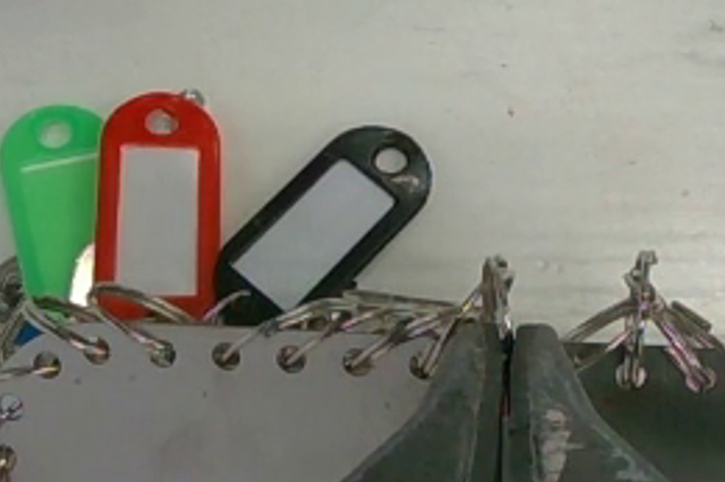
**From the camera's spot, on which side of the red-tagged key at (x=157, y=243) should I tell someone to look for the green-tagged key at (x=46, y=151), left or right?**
left

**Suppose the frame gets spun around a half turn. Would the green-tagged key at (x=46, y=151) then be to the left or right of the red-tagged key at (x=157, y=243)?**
right

